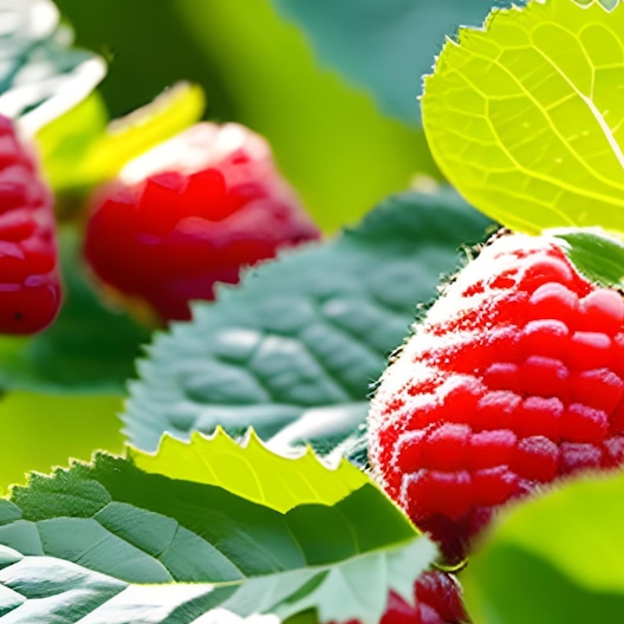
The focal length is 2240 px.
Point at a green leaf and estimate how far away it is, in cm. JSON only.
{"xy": [301, 332], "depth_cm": 17.3}
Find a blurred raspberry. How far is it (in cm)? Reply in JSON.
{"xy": [193, 218], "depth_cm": 19.5}
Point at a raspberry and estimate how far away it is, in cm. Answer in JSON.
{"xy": [522, 390], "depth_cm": 13.4}
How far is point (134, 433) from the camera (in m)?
0.16
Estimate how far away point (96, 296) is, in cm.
20.4
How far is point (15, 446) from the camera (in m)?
0.19
